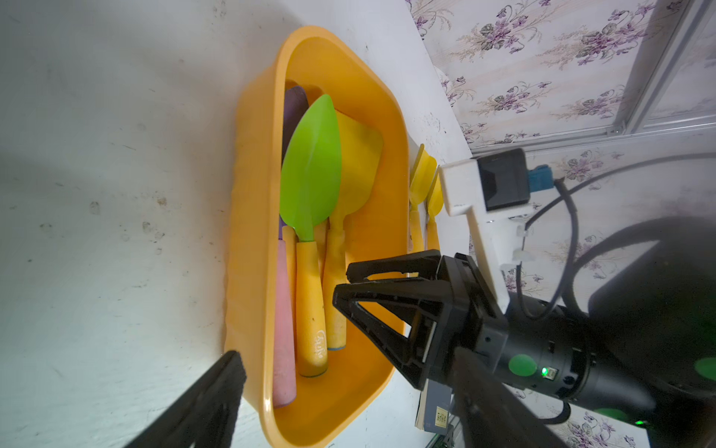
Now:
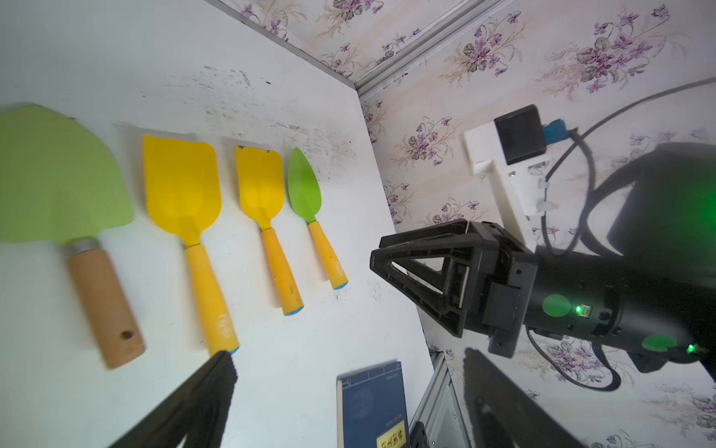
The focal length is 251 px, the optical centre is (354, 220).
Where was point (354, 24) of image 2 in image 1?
[499, 114]
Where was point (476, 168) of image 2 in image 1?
moved
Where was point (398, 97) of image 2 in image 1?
hidden
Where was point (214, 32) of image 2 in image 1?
[436, 93]
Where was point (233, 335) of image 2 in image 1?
hidden
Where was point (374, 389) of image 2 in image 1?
hidden
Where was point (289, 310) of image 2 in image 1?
hidden
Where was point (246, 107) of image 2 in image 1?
[436, 143]
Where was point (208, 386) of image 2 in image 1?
on the gripper
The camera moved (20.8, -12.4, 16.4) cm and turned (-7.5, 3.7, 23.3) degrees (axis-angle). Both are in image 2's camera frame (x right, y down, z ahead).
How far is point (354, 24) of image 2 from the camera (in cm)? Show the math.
Match in image 1: (499, 114)
Lens distortion: small, but non-square pixels can throw off triangulation
Depth: about 53.2 cm
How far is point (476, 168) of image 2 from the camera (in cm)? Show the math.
Match in image 1: it moved, so can't triangulate
Depth: about 18.0 cm
